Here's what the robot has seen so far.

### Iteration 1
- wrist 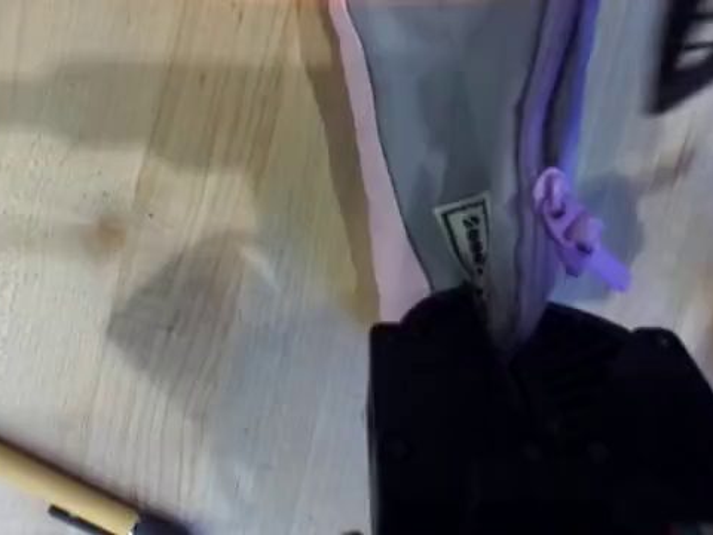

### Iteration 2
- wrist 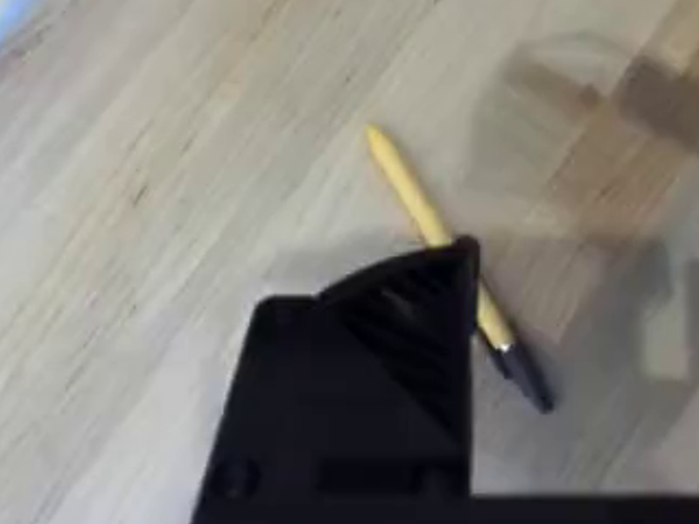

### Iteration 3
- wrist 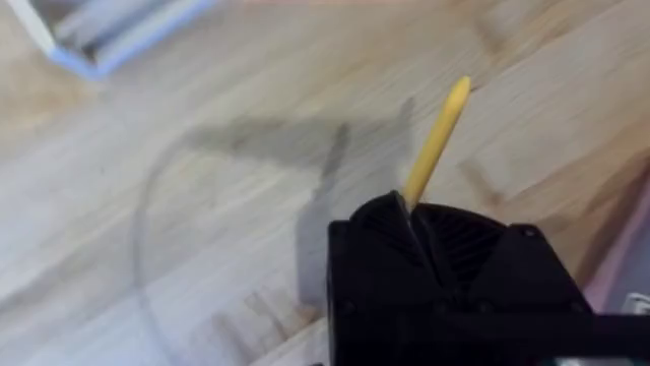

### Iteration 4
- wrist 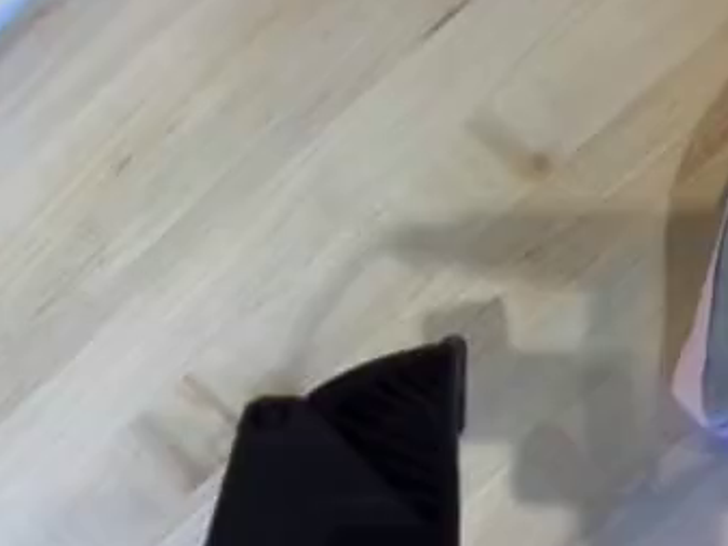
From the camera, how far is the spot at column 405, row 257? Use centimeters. 38.4 centimeters
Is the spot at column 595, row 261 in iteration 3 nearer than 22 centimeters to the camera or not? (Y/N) N
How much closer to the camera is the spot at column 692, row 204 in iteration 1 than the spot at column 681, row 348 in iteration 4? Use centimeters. 7.7 centimeters
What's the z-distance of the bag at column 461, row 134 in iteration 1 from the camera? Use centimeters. 17.9 centimeters
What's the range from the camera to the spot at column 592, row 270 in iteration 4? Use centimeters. 36.6 centimeters
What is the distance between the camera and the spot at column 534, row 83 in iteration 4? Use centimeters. 37.8 centimeters
